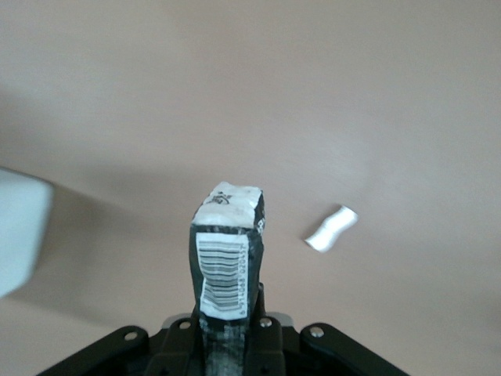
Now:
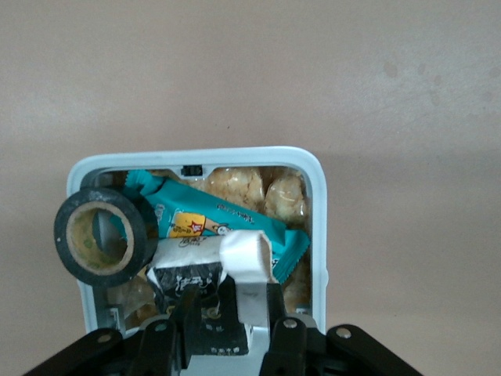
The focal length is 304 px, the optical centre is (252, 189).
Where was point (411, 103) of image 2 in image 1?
[136, 177]
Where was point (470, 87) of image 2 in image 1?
[177, 179]
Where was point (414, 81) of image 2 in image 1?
[141, 163]
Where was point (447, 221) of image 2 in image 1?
[144, 265]
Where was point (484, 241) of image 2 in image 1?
[167, 287]
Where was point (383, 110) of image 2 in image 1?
[116, 175]
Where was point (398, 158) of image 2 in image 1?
[119, 211]
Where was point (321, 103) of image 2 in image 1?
[75, 156]
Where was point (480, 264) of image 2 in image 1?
[161, 303]
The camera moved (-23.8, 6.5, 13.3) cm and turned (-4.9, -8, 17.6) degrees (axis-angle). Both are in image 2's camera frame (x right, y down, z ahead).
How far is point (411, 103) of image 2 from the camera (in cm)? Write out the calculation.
In image 1: (136, 177)
Lens distortion: small
Corrected for the turn = (136, 177) rotated by (4.9, 8, -17.6) degrees = (179, 180)
Parallax in x = 179 - 411 = -232 px
Pixels from centre = 179 - 252 = -73 px
Depth = (focal length * move right - pixels from centre * move ahead) / parallax = (304 * (-23.8) - (-73) * 13.3) / (-232) = (-7235.2 - (-970.9)) / (-232) = -6264.3 / (-232) = 27.0 cm
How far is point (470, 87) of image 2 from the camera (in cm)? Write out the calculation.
In image 1: (177, 179)
Lens distortion: small
Corrected for the turn = (177, 179) rotated by (4.9, 8, -17.6) degrees = (217, 170)
Parallax in x = 217 - 470 = -253 px
Pixels from centre = 217 - 252 = -35 px
Depth = (focal length * move right - pixels from centre * move ahead) / parallax = (304 * (-23.8) - (-35) * 13.3) / (-253) = (-7235.2 - (-465.5)) / (-253) = -6769.7 / (-253) = 26.8 cm
